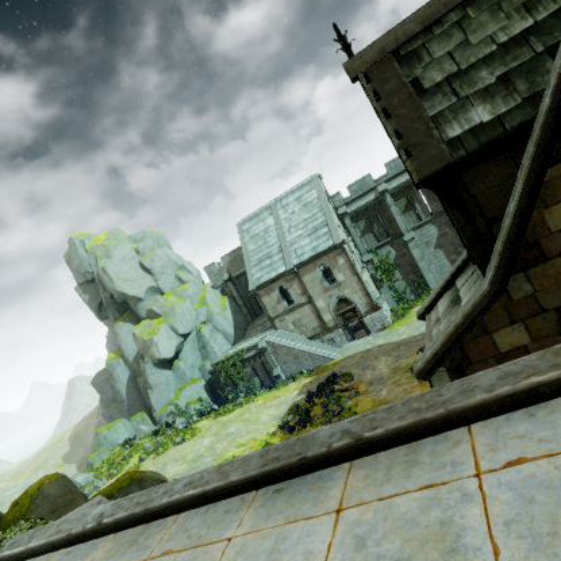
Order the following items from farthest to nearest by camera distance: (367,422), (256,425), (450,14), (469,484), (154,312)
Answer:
(154,312)
(256,425)
(450,14)
(367,422)
(469,484)

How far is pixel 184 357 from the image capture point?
3812 centimetres

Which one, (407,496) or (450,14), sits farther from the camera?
(450,14)

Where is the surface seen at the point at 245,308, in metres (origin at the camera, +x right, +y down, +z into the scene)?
(-3.54, 2.85, 41.95)

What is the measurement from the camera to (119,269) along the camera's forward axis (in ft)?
133

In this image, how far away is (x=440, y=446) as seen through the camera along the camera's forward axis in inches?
167

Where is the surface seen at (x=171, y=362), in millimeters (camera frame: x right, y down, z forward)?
(-9776, 7360, 37644)

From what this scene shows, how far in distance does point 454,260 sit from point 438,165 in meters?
29.2

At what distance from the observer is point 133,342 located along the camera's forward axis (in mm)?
41037

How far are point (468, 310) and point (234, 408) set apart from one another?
2425cm

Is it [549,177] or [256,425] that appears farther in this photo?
[256,425]

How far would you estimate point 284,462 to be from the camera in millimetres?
5048

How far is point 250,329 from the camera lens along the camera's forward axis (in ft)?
132

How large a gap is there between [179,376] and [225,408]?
8179mm

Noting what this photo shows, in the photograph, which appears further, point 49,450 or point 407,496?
point 49,450

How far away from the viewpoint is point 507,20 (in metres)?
8.53

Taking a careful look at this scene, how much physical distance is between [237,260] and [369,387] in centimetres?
2143

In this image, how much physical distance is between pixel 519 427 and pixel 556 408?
0.36 meters

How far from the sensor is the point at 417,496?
371cm

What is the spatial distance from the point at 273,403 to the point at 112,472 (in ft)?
37.9

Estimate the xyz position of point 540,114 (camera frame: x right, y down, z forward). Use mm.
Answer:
(4310, -2762, 7525)

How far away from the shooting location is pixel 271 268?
36000 millimetres

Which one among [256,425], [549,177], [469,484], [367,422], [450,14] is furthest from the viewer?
[256,425]
